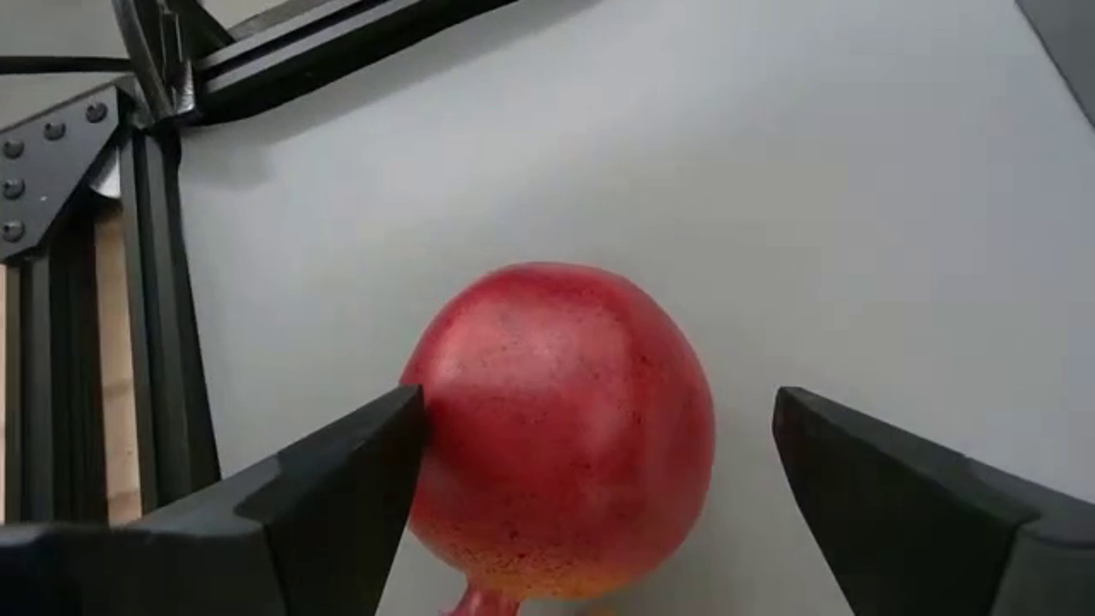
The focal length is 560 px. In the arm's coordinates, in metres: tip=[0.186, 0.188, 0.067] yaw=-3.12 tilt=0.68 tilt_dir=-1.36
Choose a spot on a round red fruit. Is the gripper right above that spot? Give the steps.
Round red fruit: pixel (562, 426)
Going straight down, the gripper lands at: (603, 409)
Error right in the image ≈ -0.008 m
Error up in the image ≈ -0.004 m
Image right, in the arm's axes = (cos(yaw), sin(yaw)) = (cos(-3.12), sin(-3.12)) = (-1.000, -0.022)
Image up, in the arm's axes = (-sin(yaw), cos(yaw)) = (0.022, -1.000)
Move = error right × image right + error up × image up = -0.008 × (-1.000, -0.022) + (-0.004) × (0.022, -1.000) = (0.008, 0.004) m
Target = tip + move = (0.186, 0.188) + (0.008, 0.004) = (0.194, 0.192) m
Length of the move = √(0.008² + 0.004²) = 0.009 m
Lined up (within 0.02 m)? 0.009 < 0.02, so yes
